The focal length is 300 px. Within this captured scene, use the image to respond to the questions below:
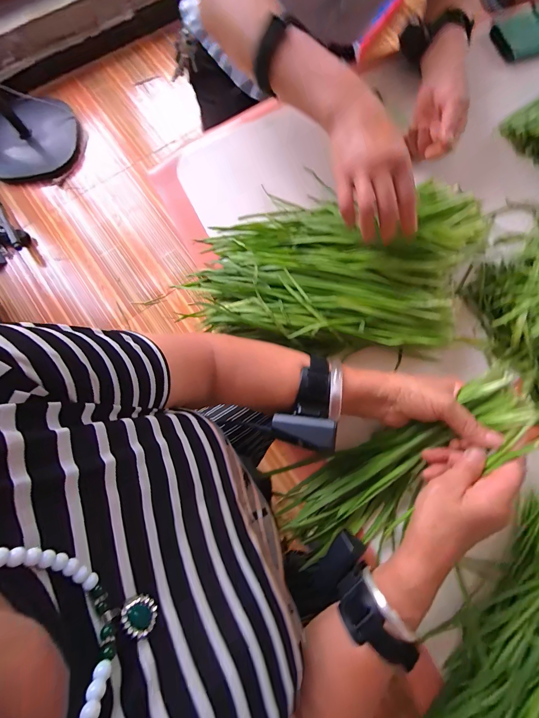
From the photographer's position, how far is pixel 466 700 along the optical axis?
0.299 meters

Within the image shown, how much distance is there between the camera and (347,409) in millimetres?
336

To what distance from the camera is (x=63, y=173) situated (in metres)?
1.197

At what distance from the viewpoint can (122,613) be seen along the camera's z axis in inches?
6.83

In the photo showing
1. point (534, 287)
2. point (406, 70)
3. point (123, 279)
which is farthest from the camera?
point (123, 279)

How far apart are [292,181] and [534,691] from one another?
65.0 cm

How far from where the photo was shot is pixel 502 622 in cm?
31.0

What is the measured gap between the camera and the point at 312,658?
0.283 metres

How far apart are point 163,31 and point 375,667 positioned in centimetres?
213.2

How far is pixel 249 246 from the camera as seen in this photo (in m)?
0.409

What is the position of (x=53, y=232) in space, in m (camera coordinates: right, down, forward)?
(-0.856, -0.503, 1.186)

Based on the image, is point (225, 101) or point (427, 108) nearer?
point (427, 108)

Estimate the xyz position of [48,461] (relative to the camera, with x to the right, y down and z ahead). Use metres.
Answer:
(-0.125, 0.058, 0.169)

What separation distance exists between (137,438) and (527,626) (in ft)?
1.391

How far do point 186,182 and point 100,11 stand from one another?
1520 millimetres

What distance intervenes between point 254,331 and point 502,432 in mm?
278

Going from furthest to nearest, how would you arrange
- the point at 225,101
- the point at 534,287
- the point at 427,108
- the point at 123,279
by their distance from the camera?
the point at 123,279
the point at 225,101
the point at 427,108
the point at 534,287

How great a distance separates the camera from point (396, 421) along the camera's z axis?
327 millimetres

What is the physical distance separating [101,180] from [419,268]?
1.378 metres

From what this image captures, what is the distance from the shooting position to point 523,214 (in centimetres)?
43.0

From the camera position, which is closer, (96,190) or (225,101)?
(225,101)

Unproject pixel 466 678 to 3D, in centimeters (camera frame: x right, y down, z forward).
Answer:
(20.3, 32.9, 30.7)
